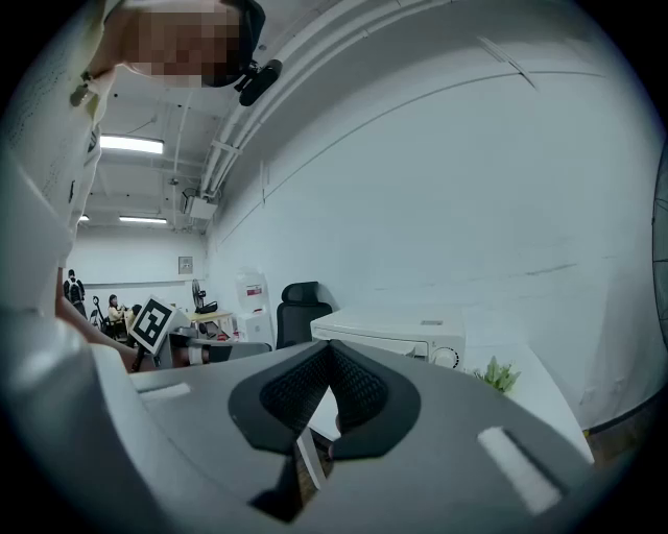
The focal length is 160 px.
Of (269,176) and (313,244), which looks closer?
(313,244)

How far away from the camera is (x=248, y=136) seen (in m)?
1.303

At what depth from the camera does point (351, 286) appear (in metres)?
0.967

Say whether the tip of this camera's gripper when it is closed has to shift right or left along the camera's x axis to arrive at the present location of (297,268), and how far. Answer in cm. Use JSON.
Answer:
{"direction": "left", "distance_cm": 28.7}

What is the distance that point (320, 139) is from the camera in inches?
44.23

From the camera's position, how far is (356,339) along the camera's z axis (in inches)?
14.80

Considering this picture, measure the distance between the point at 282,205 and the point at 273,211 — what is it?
6.42 inches

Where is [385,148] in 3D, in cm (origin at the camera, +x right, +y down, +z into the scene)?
(31.5, -69.0, 78.8)

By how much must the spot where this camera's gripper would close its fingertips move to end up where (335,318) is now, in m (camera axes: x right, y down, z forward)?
(0.016, 0.127, 0.393)

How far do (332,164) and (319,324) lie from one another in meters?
1.094

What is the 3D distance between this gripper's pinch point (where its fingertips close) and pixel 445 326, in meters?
0.308

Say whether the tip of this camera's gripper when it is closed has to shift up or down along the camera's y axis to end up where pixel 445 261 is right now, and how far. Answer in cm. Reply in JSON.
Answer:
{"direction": "up", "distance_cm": 6.5}

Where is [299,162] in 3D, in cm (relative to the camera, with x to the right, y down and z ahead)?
(-31.6, -95.2, 129.9)

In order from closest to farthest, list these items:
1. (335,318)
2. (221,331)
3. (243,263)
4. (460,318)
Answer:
(460,318), (335,318), (243,263), (221,331)

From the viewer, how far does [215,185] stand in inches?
79.62

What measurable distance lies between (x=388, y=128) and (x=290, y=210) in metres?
1.007

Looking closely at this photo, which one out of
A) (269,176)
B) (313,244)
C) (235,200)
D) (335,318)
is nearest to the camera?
(335,318)

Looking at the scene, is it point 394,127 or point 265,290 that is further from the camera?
point 265,290

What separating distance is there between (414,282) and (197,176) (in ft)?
12.594

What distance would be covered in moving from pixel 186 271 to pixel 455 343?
20.322 ft

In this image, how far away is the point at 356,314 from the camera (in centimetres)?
52.0

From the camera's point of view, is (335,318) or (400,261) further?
(400,261)

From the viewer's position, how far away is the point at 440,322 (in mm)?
304

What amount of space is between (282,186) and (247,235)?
943mm

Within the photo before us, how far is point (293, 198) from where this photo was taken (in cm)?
133.7

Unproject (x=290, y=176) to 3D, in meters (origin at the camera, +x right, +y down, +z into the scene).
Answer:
(-0.406, -0.841, 1.372)

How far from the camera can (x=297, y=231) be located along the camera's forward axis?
129.2 cm
